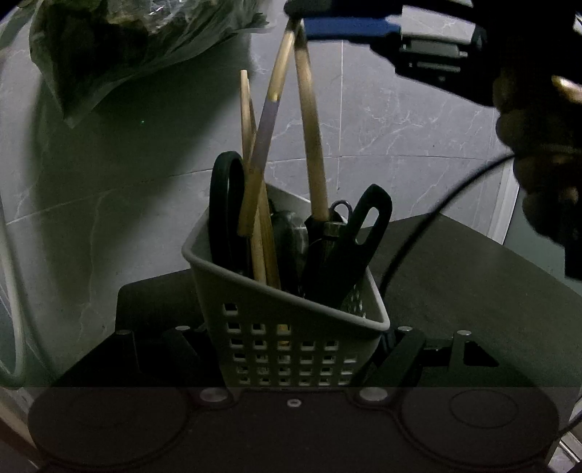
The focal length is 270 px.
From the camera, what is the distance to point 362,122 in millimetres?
416

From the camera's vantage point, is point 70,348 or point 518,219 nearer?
point 70,348

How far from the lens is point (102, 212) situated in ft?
0.966

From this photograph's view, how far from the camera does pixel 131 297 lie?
0.327 metres

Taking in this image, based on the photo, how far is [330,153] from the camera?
416 millimetres

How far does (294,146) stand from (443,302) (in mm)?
307

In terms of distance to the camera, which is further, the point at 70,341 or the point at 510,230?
the point at 510,230

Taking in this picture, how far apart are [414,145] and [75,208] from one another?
60.4 cm

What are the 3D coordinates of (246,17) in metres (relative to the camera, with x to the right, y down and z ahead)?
(-0.046, -0.236, 0.201)

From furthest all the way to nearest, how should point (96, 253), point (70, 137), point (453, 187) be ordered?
point (453, 187) → point (96, 253) → point (70, 137)

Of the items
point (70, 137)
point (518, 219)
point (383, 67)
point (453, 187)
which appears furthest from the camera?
point (518, 219)

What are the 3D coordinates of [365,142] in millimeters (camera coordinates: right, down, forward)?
(130, -183, 437)

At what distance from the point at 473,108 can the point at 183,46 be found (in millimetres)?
714

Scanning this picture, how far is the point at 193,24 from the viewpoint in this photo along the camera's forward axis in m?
0.155

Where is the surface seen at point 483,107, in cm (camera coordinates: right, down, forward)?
(55.2, -40.4, 55.5)

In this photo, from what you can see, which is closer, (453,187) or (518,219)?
(453,187)

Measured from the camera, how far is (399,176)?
1.669 feet

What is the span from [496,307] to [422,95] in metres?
0.421

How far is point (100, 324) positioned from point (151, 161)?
274mm

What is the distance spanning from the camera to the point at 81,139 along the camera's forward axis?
24.1cm

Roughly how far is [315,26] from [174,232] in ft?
1.048

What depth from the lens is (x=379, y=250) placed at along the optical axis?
1.449ft

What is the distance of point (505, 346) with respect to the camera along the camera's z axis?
0.239 meters
